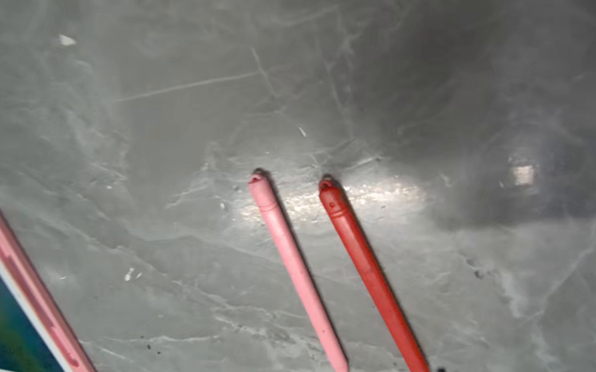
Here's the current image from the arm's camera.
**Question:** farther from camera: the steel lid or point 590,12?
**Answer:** There isn't a steel lid in this view.

**Question:** how far is it point 323,283 to the pink stylus near 297,271
**Answer:** 1.4 cm

